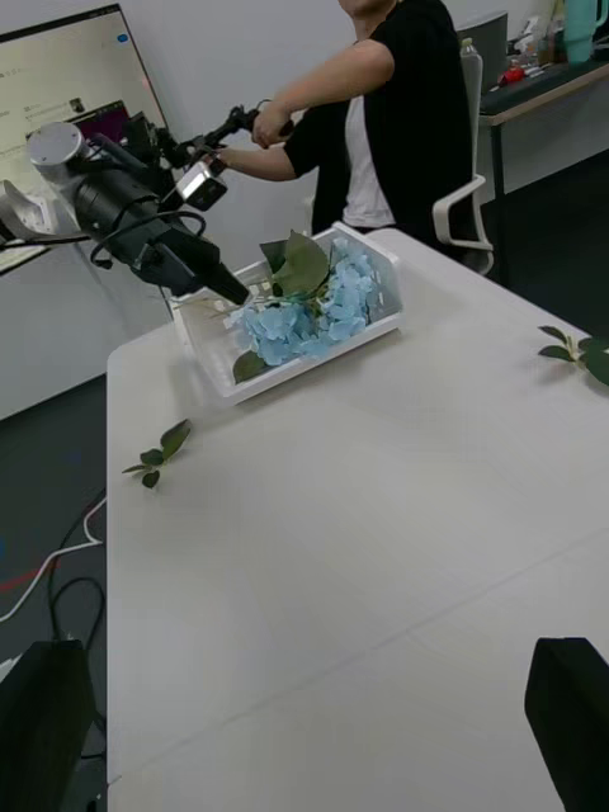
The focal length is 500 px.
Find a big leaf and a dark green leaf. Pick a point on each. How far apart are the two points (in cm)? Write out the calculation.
Big leaf: pixel (305, 267), depth ~ 87.0 cm
Dark green leaf: pixel (250, 364), depth ~ 88.0 cm
Offset in the image plane ~ 19.5 cm
Depth offset = 88.0 - 87.0 = 1.0 cm
Total distance = sqrt(offset in the image plane**2 + depth offset**2) = sqrt(19.5**2 + 1.0**2) = 19.5 cm
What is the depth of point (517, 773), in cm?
36.5
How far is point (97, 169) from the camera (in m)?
0.559
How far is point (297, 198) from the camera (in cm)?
251.2
